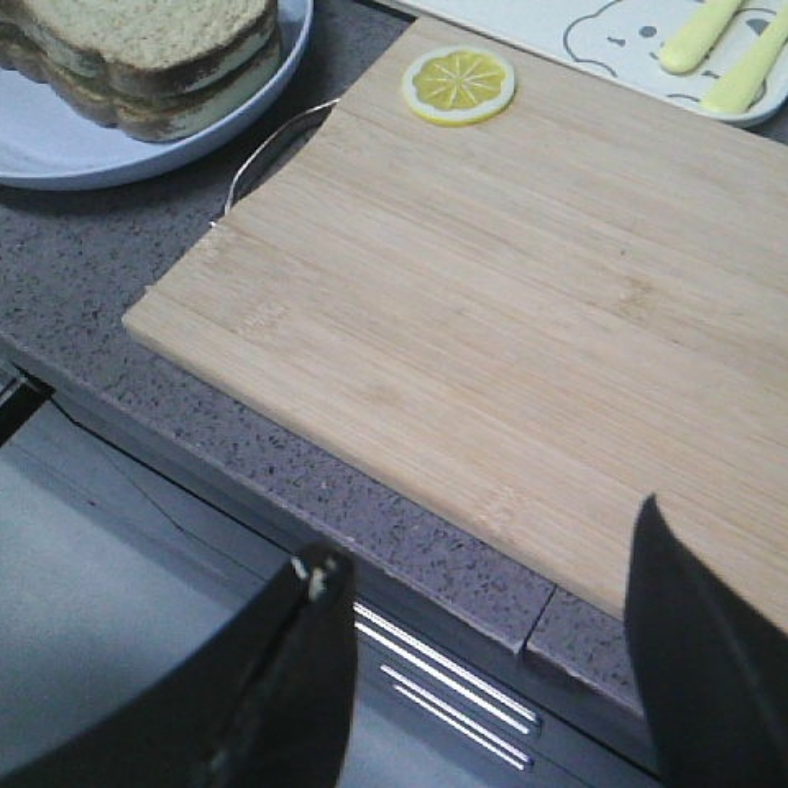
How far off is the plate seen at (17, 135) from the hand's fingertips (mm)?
Roughly 430 mm.
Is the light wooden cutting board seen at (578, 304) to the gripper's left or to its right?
Right.
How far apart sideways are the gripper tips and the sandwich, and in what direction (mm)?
Left 153 mm.
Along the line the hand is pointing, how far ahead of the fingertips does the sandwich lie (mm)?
Roughly 311 mm.
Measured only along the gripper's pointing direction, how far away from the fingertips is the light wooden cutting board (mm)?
Roughly 236 mm.
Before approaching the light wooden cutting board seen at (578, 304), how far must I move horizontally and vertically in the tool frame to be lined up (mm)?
Right 42 mm, then down 22 mm.
